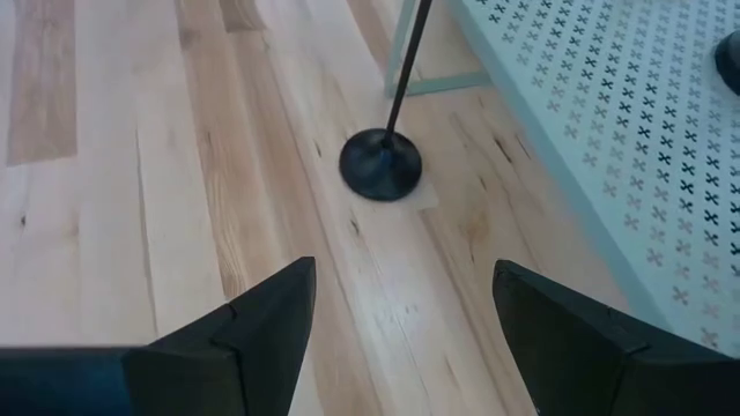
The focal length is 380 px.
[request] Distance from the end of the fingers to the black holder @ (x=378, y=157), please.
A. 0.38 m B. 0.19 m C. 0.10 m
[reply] B. 0.19 m
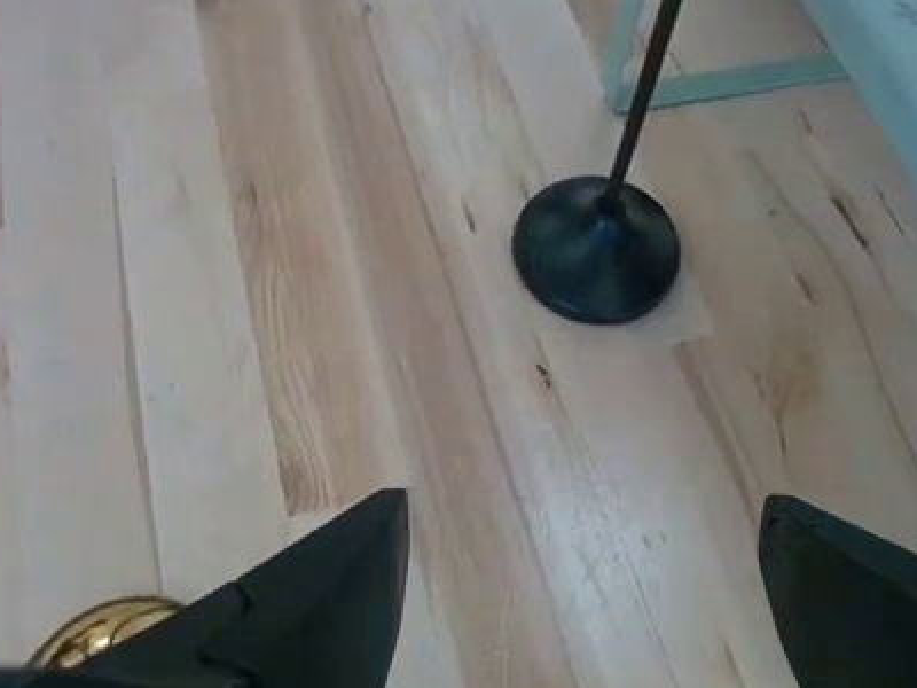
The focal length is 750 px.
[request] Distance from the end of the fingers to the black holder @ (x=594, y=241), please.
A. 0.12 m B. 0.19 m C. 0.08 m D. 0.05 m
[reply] B. 0.19 m
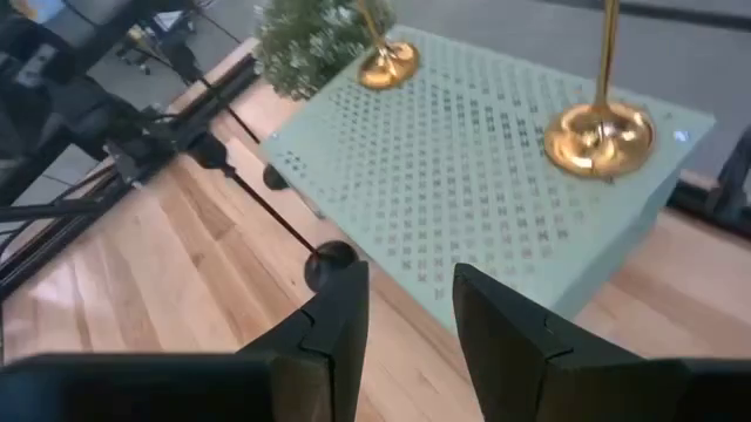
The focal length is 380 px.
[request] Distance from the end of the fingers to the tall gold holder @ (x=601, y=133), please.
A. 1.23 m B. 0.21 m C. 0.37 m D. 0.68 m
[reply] B. 0.21 m
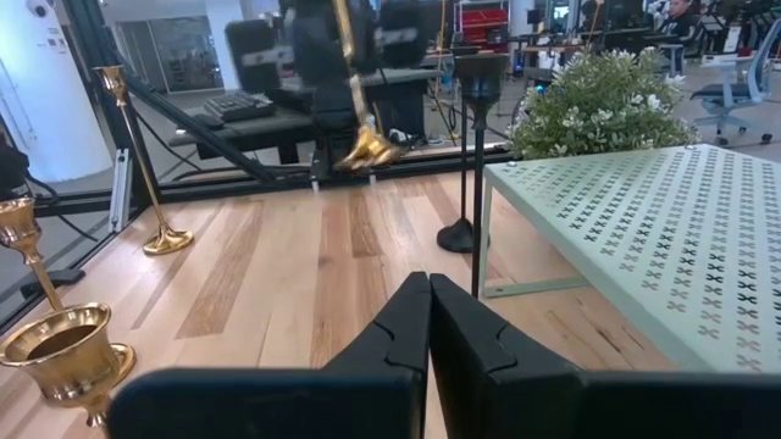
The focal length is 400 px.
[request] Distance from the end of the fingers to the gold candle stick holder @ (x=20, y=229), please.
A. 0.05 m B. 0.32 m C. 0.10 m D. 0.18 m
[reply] B. 0.32 m
